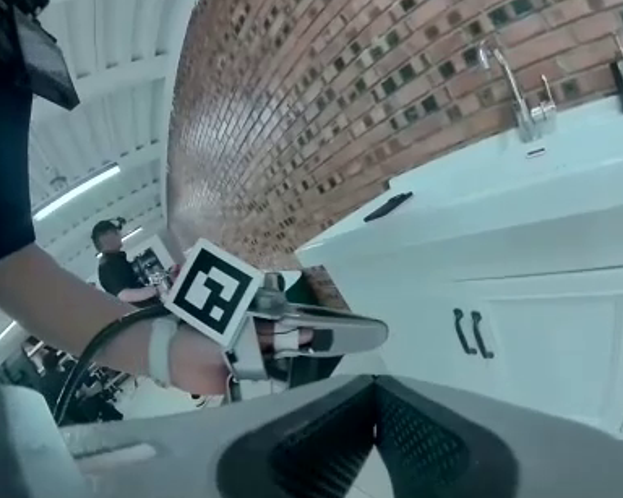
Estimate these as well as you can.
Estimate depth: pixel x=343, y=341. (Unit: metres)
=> 0.207 m.
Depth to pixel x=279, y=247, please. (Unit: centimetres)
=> 193.1 cm.
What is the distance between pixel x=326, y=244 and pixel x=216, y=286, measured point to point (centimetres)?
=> 31.8 cm.
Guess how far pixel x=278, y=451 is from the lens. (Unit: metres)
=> 0.053 m.
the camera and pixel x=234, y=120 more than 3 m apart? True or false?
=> False.
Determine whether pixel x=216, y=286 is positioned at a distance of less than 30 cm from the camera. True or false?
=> True.
